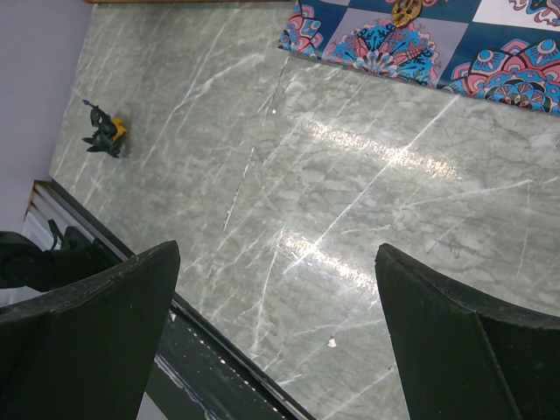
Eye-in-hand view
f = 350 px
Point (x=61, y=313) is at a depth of 7.4 cm.
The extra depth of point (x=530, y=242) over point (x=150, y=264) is 11.7 cm.
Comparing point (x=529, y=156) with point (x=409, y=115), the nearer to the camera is point (x=529, y=156).
